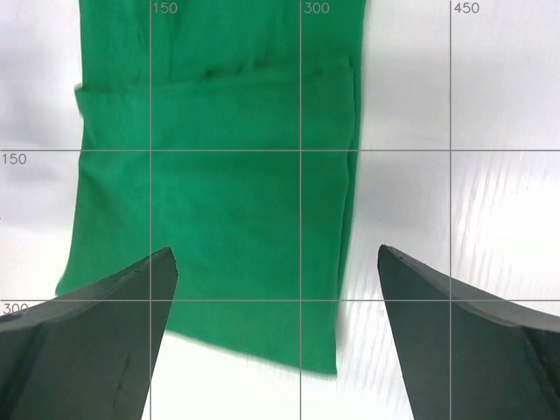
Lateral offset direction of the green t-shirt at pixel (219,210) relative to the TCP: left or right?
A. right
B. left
B
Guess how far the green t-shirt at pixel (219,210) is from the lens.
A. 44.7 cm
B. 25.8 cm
B
